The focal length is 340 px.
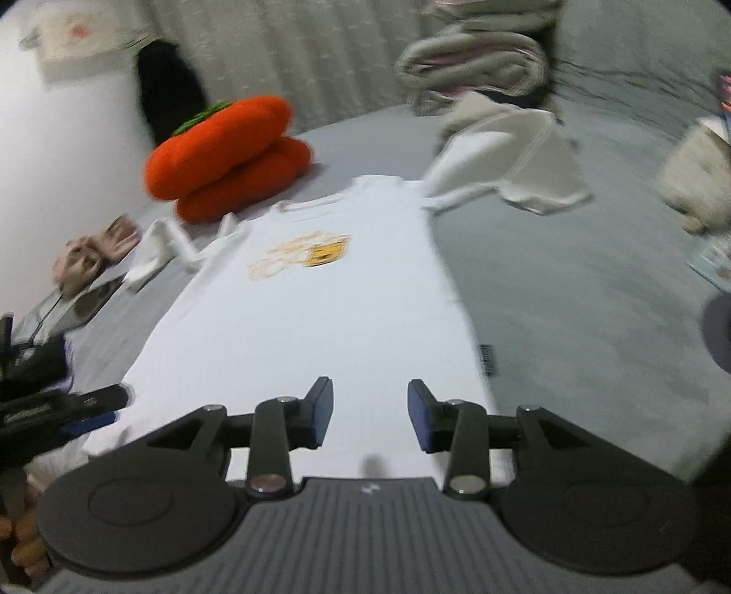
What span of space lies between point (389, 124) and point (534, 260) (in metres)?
0.941

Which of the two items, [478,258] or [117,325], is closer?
[478,258]

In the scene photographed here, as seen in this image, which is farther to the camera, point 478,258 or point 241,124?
point 241,124

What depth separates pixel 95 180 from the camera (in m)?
1.599

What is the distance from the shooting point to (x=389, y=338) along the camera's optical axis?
0.805 feet

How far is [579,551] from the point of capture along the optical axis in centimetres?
3.4

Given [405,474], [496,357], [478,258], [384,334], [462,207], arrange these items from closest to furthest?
[405,474] → [496,357] → [384,334] → [478,258] → [462,207]

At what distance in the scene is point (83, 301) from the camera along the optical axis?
0.603m

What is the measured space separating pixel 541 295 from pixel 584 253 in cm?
7.4

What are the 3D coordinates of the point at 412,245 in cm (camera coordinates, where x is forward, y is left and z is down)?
(33.4, -4.3, -5.8)

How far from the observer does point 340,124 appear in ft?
4.617

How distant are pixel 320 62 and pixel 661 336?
2.609 m

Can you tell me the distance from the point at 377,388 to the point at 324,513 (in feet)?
0.548

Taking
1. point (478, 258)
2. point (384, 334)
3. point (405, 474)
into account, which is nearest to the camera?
point (405, 474)

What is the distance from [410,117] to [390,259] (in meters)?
0.945

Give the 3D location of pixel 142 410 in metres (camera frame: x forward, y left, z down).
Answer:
(0.255, 0.212, 0.099)

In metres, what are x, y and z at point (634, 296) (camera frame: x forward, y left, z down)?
(0.203, -0.203, -0.005)

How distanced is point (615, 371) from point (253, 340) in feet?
0.933

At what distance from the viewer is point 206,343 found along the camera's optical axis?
1.016 ft

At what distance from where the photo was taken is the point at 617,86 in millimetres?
551

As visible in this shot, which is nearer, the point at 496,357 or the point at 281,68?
the point at 496,357

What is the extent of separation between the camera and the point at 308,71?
6.677ft

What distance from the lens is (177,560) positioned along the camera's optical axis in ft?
0.107
